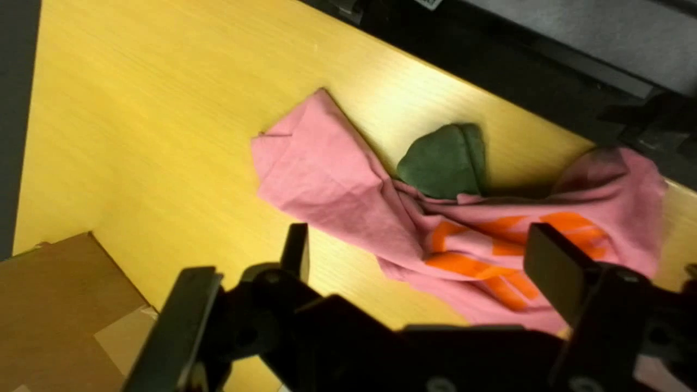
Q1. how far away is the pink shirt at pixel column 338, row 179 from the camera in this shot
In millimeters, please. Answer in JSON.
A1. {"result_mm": 403}

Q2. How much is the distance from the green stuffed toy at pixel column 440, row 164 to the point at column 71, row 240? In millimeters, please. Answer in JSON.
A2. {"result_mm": 502}

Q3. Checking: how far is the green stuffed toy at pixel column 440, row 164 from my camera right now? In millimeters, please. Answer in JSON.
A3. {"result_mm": 361}

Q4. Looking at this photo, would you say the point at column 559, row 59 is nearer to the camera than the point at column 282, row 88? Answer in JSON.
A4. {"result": false}

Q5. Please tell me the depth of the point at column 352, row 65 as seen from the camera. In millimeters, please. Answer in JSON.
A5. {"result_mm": 392}

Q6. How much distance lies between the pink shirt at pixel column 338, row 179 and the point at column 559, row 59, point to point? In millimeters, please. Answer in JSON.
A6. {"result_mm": 891}

